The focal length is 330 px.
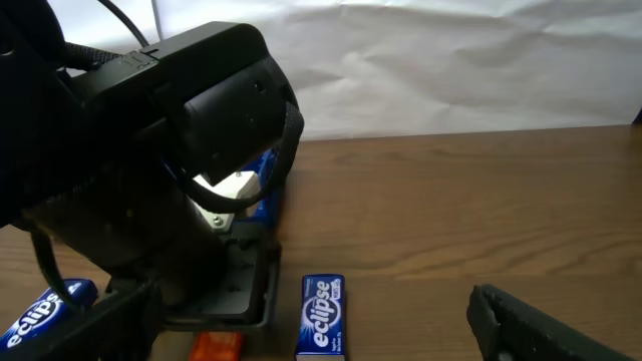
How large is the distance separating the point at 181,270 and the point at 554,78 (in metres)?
0.633

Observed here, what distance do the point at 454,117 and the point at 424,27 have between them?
0.168m

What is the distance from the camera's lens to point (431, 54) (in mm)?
529

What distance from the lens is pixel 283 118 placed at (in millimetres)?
166

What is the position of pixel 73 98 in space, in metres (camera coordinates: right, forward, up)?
(-0.088, 0.116, 0.030)

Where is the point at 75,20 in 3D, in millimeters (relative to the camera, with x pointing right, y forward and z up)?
(-393, 527, 264)

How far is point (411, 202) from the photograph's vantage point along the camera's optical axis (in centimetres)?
43.1

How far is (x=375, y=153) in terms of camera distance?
55.9 centimetres

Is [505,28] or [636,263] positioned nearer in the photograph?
[636,263]

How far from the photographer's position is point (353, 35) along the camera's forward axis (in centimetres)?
51.7

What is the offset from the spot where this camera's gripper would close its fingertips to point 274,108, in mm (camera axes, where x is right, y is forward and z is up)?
(-22, 61, 67)

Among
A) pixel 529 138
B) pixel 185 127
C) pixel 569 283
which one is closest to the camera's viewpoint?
pixel 185 127

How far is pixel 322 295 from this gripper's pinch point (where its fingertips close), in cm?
18.2

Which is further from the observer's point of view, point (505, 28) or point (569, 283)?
point (505, 28)

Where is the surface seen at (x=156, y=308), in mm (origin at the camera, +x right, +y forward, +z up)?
(-47, 94, -36)

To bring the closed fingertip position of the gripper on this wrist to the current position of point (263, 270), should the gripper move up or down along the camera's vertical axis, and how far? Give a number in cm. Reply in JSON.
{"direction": "down", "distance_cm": 2.4}

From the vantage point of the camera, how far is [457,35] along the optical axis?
0.512m

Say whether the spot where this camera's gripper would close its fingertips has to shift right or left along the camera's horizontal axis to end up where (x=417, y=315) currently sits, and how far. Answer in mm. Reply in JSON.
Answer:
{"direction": "right", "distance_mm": 85}

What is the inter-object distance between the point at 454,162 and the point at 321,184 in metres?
0.214

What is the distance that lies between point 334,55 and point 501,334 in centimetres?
51.5

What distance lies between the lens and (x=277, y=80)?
15.9 centimetres

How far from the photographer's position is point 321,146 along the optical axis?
59.9 centimetres

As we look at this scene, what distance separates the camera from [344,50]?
52.9cm

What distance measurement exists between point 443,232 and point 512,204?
0.110 metres

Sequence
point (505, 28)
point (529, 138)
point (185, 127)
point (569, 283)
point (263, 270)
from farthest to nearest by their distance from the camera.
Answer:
point (529, 138)
point (505, 28)
point (569, 283)
point (263, 270)
point (185, 127)

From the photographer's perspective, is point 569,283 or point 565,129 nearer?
point 569,283

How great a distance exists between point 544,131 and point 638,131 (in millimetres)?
146
